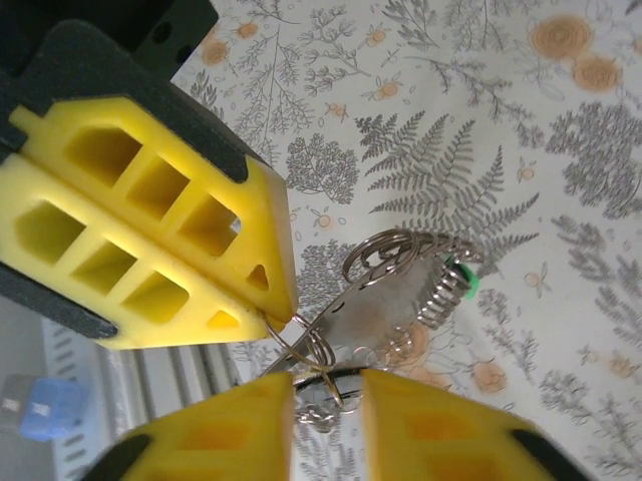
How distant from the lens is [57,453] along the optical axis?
0.29 metres

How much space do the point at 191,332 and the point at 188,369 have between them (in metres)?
0.22

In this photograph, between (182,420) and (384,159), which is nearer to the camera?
(182,420)

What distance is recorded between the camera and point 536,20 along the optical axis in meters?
0.30

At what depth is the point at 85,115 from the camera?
0.07 meters

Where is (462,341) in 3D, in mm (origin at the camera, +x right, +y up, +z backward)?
(86, -62, -241)

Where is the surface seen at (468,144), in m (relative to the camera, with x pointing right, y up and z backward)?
(0.105, 0.069, -0.281)

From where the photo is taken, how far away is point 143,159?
0.07 metres

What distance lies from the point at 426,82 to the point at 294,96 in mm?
111

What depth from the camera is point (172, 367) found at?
289mm

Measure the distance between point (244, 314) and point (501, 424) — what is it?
0.05 metres

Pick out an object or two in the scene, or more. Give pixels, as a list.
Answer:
- wire coil (436, 295)

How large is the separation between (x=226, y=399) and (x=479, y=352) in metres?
0.20

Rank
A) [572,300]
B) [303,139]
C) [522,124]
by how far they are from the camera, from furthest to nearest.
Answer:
[303,139] → [522,124] → [572,300]

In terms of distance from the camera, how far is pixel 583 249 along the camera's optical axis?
0.24 meters

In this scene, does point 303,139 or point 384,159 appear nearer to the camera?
point 384,159

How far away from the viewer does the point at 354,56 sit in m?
0.34

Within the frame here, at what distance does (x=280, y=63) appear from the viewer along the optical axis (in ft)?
1.17
